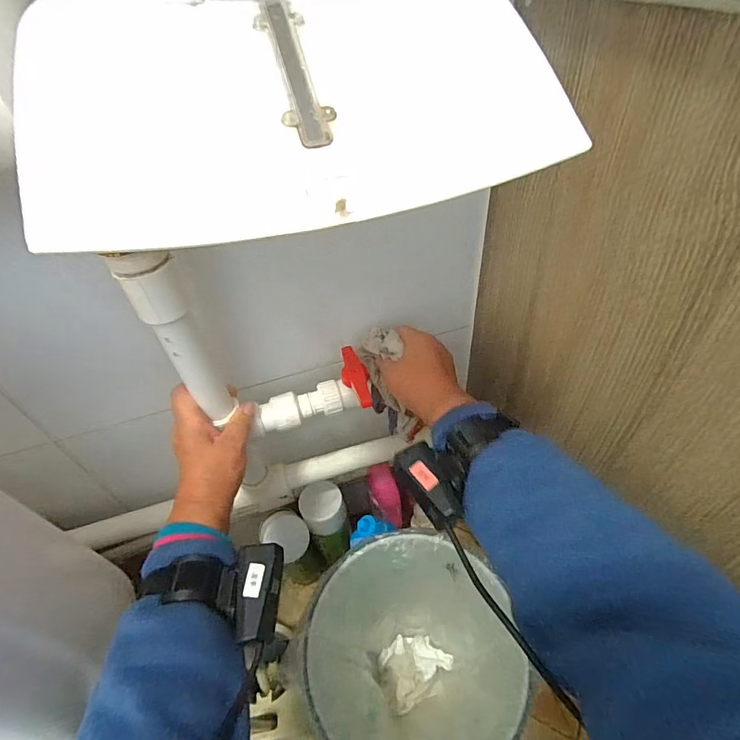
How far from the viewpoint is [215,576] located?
0.340 meters

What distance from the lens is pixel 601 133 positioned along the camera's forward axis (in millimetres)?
279

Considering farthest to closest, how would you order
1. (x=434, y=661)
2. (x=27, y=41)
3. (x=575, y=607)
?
(x=434, y=661) → (x=575, y=607) → (x=27, y=41)

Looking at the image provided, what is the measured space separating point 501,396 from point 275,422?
0.920 feet

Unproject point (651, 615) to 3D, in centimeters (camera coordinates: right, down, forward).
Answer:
(14.7, 12.8, 22.2)

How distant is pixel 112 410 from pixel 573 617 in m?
0.525

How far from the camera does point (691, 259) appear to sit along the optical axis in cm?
24.3

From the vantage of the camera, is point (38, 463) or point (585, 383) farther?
point (38, 463)

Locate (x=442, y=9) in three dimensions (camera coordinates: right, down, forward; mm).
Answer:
(33, -165, 195)

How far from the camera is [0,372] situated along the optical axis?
1.417 ft

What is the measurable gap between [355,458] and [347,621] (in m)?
0.196

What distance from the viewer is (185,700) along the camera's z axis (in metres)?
0.270

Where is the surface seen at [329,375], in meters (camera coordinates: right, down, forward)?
(-0.050, 0.007, 0.536)

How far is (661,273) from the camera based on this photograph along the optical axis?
0.265 metres

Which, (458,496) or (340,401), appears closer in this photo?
(458,496)

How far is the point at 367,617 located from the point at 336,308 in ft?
1.301

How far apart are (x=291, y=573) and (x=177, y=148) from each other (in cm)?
76.8

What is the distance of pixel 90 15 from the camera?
0.567 ft

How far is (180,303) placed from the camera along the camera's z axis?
0.343 metres

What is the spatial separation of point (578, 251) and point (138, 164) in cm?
30.3

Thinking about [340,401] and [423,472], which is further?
[340,401]

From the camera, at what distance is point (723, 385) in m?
0.245

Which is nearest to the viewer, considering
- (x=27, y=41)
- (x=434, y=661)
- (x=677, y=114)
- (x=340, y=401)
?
(x=27, y=41)
